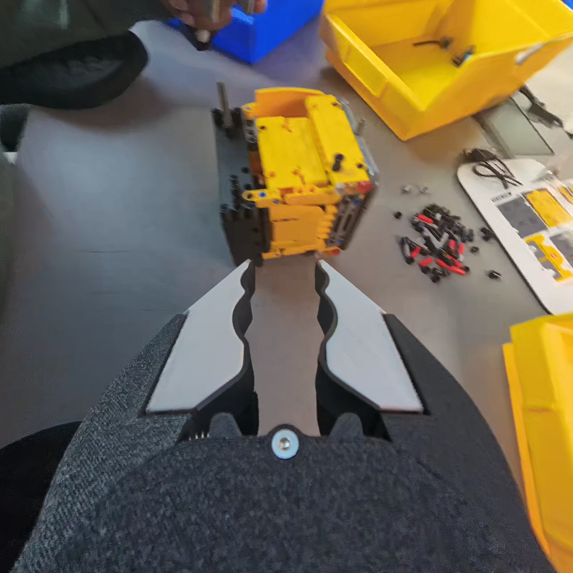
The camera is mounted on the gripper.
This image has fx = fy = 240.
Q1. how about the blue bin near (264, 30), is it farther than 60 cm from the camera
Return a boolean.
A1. False

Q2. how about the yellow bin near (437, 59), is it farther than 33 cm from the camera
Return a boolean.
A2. True

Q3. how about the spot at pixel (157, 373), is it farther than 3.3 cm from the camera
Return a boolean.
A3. True

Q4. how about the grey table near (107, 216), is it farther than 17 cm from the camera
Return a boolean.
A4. True

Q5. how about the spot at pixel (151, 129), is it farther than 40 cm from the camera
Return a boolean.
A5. False

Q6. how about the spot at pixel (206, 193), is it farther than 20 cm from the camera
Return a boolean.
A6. True

